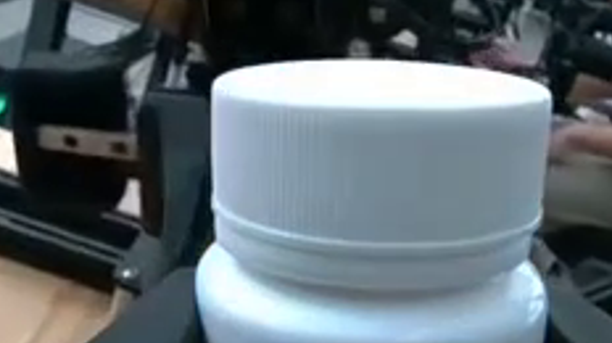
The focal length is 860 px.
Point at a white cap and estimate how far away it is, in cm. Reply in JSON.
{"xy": [381, 154], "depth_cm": 7.9}
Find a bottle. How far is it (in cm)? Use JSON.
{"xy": [370, 286], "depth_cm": 8.2}
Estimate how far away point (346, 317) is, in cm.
8.2
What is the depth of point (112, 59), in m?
0.32
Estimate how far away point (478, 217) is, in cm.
8.2
